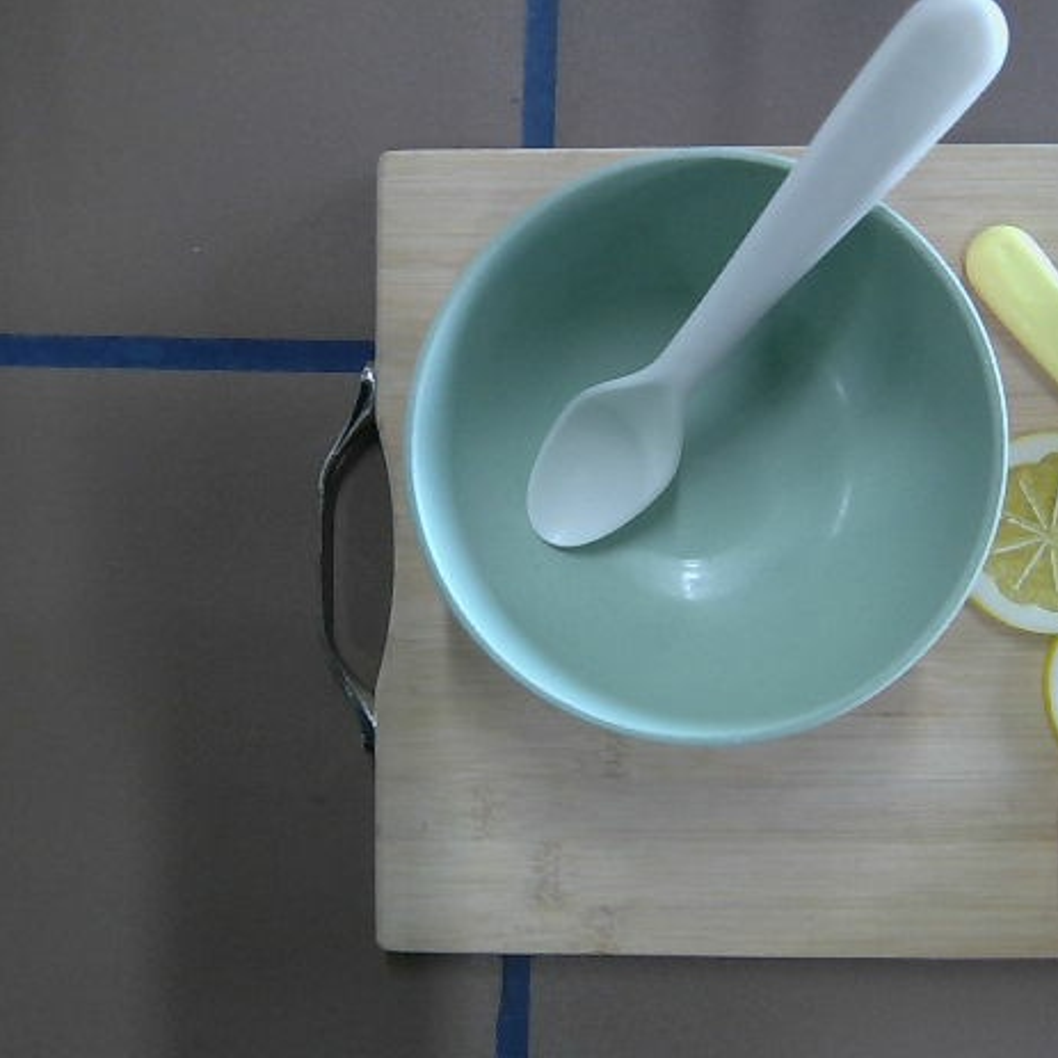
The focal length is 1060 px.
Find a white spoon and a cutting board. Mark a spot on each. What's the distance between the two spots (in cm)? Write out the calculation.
White spoon: at (615, 442), depth: about 27.6 cm
Cutting board: at (894, 830), depth: about 31.3 cm
Difference across the image: about 14.1 cm
Depth difference = 31.3 - 27.6 = 3.7 cm
Total distance = sqrt(difference across the image^2 + depth difference^2) = sqrt(14.1^2 + 3.7^2) = 14.6 cm
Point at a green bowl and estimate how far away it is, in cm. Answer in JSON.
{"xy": [814, 544], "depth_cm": 28.1}
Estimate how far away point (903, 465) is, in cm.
26.5
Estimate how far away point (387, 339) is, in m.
0.314
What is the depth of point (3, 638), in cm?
33.3
